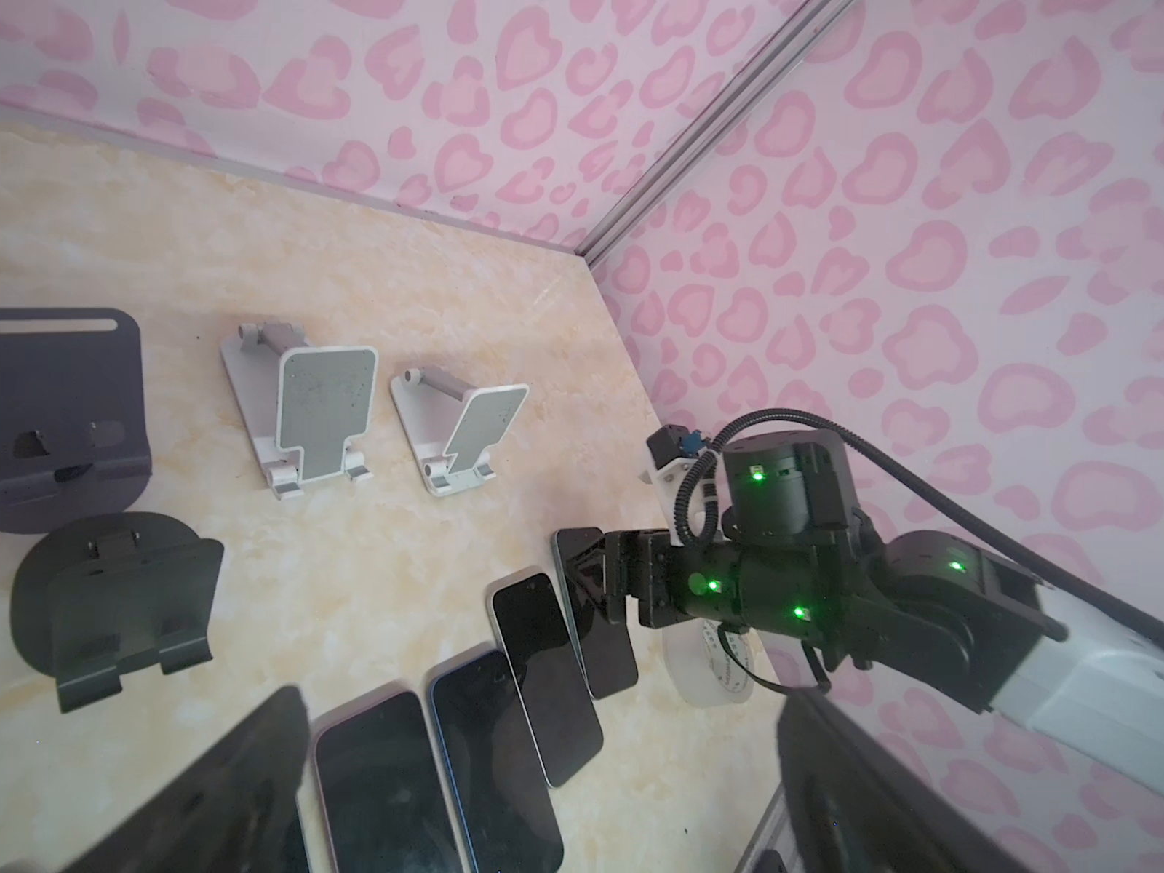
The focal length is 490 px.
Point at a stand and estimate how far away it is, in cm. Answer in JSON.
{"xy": [116, 580], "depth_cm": 20.2}
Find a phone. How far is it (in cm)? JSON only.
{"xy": [480, 719], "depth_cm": 35.8}
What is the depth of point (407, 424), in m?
0.425
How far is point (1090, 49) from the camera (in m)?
0.436
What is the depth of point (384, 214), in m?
0.529
